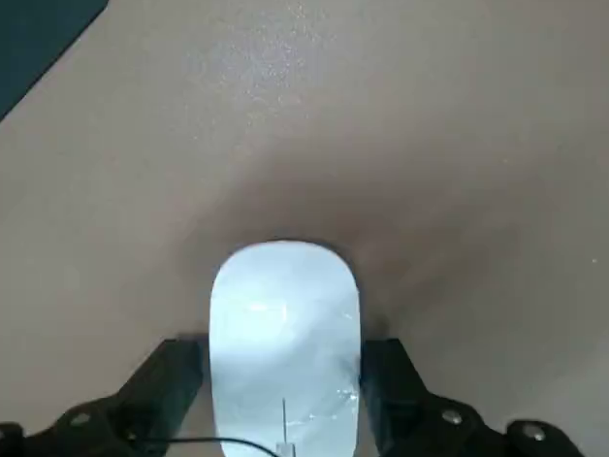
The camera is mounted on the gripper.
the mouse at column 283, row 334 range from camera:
13.2 centimetres
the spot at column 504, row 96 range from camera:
13.5 centimetres
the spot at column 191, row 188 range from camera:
14.9 centimetres
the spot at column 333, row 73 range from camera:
13.7 centimetres
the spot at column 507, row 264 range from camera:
14.8 centimetres
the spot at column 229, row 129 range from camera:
14.3 centimetres
